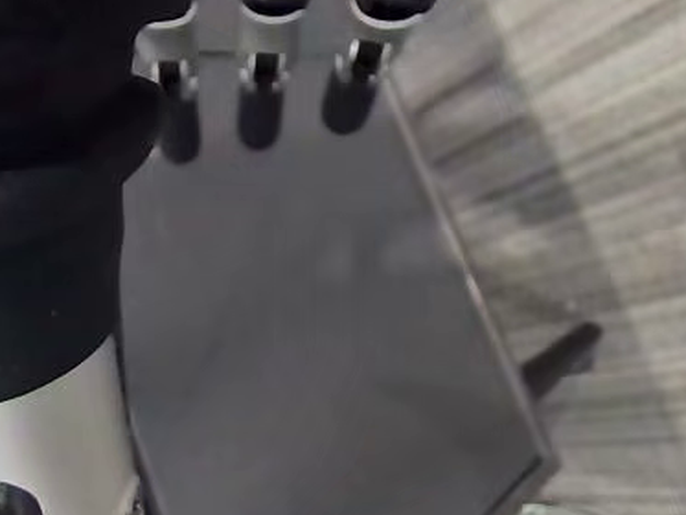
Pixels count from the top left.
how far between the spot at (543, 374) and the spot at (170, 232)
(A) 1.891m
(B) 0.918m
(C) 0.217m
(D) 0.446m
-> D
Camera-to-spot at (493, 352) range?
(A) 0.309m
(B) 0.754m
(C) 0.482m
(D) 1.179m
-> C
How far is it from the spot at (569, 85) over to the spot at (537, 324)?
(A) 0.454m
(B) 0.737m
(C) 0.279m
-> C
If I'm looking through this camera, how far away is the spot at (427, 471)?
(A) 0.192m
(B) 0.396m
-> B
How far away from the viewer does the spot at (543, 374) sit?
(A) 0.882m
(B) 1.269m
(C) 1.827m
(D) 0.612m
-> D
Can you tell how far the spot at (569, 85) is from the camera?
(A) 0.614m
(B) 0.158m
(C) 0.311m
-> A
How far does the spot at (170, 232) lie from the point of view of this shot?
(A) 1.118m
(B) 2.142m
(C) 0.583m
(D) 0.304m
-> D
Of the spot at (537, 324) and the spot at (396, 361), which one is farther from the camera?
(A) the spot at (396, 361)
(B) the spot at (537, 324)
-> B
